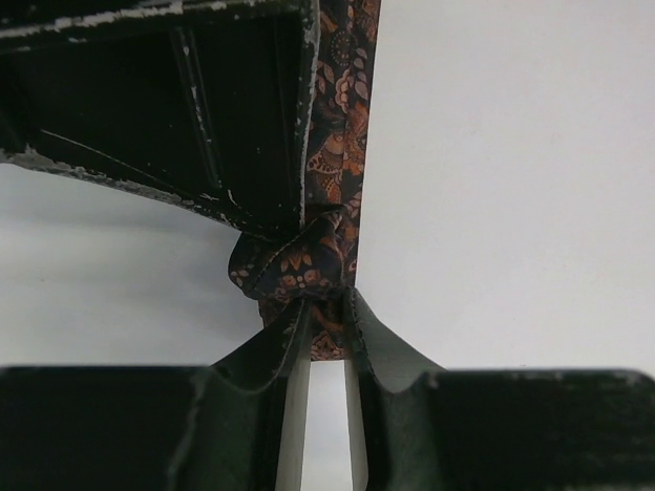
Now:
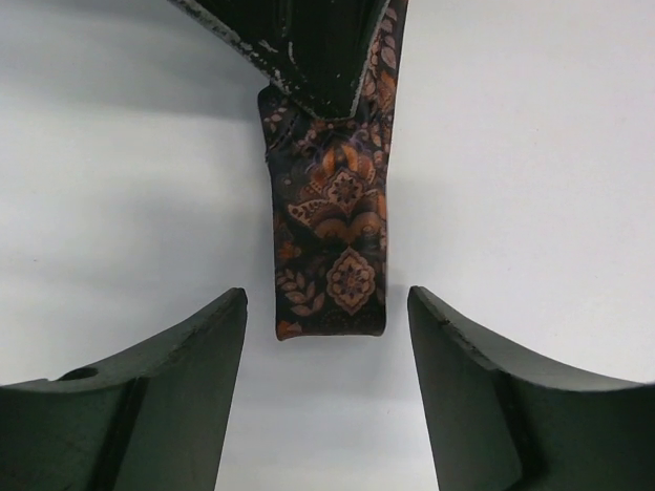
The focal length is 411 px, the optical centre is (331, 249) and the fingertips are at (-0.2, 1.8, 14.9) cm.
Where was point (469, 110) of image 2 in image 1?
[432, 134]
